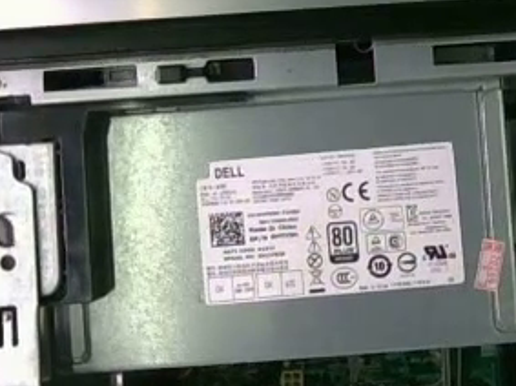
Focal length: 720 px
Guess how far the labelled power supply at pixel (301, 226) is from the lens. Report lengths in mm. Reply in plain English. The distance between the lens and the labelled power supply at pixel (301, 226) is 215 mm.
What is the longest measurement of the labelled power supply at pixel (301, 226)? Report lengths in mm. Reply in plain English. The longest side of the labelled power supply at pixel (301, 226) is approximately 119 mm.
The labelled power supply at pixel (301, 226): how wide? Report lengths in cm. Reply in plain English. For the labelled power supply at pixel (301, 226), the width is 7.7 cm.
